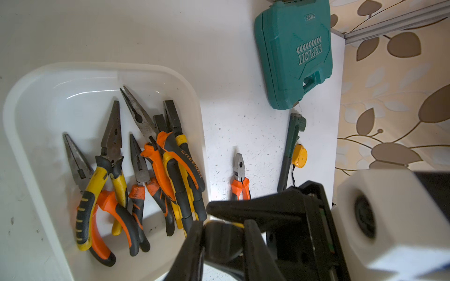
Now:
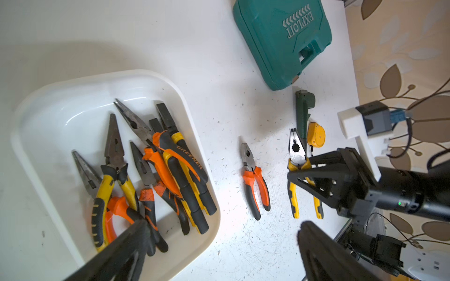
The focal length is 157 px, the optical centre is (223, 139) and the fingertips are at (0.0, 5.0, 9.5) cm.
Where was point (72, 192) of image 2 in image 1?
[58, 180]
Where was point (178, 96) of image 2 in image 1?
[192, 99]
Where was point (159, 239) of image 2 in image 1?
[143, 238]
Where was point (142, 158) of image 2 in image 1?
[140, 154]
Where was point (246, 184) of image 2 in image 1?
[233, 193]
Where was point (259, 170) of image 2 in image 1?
[247, 182]
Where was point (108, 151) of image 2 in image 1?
[106, 142]
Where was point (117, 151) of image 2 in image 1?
[115, 143]
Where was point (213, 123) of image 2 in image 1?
[214, 128]
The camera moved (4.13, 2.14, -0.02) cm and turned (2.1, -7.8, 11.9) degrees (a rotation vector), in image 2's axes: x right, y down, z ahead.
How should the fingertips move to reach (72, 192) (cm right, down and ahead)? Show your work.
Match in image 1: (58, 180)
Lens distortion: small
With the camera's turn undone = (58, 180) rotated by (-2.1, 7.8, -11.9) degrees = (106, 209)
Parallax in x = 106 - 72 = 34 px
Pixels from centre = 106 - 223 = -117 px
Depth = (focal length · move right - pixels from centre · move ahead) / parallax = (157 · 4.13 - (-117) · (-0.02)) / 34 = (648.41 - 2.34) / 34 = 646.07 / 34 = 19.0 cm
Right of the camera ≈ -18.4 cm
Down from the camera ≈ 6.1 cm
From the fingertips = (right, down, depth) - fingertips = (-18.4, 6.1, 19.0) - (0.0, 5.0, 9.5) = (-18.4, 1.1, 9.5) cm
Between the fingers? no
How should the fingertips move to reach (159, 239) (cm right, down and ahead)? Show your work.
Match in image 1: (143, 238)
Lens distortion: small
With the camera's turn undone = (143, 238) rotated by (-2.1, 7.8, -11.9) degrees = (188, 253)
Parallax in x = 188 - 159 = 29 px
Pixels from centre = 188 - 223 = -35 px
Depth = (focal length · move right - pixels from centre · move ahead) / parallax = (157 · 4.13 - (-35) · (-0.02)) / 29 = (648.41 - 0.7) / 29 = 647.71 / 29 = 22.3 cm
Right of the camera ≈ -9.2 cm
Down from the camera ≈ 13.3 cm
From the fingertips = (right, down, depth) - fingertips = (-9.2, 13.3, 22.3) - (0.0, 5.0, 9.5) = (-9.2, 8.3, 12.8) cm
Between the fingers? no
